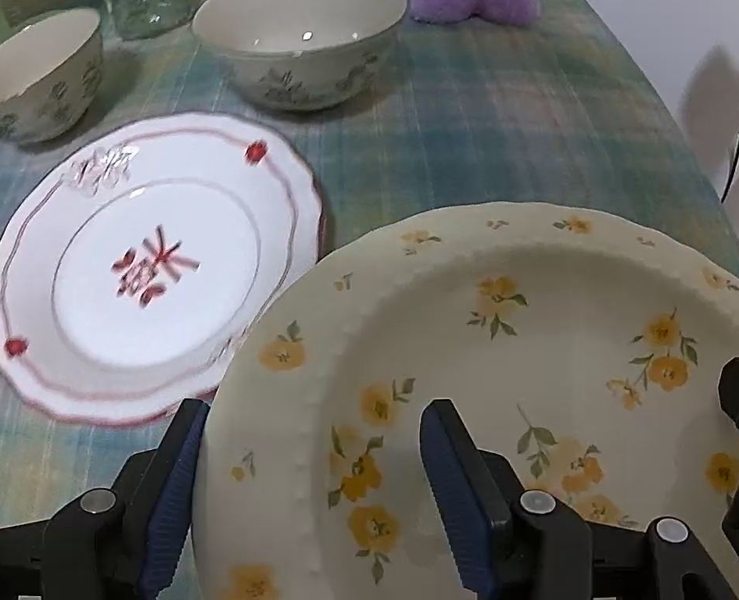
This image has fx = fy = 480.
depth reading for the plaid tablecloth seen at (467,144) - 27.7 centimetres
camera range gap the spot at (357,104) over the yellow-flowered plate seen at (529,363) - 14.3 centimetres
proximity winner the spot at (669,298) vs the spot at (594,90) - The spot at (669,298)
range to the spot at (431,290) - 14.5 centimetres
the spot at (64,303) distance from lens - 21.4 centimetres
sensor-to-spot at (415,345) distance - 14.3 centimetres
